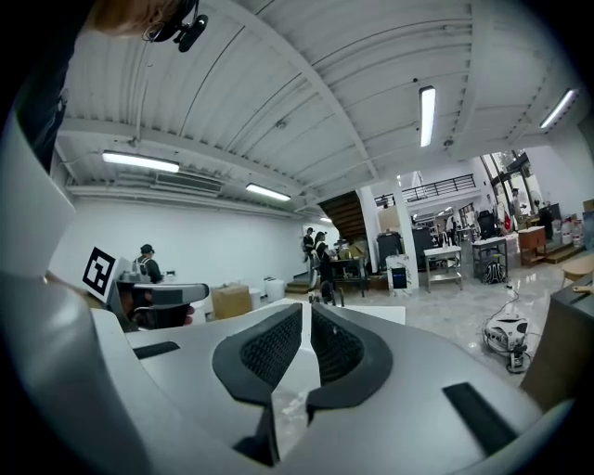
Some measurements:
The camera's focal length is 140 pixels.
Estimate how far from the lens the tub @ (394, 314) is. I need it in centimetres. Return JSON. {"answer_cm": 95.0}
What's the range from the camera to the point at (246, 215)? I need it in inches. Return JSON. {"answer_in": 153.2}
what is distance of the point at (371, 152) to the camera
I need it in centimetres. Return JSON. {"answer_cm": 238.6}
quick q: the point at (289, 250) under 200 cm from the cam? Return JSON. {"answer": false}
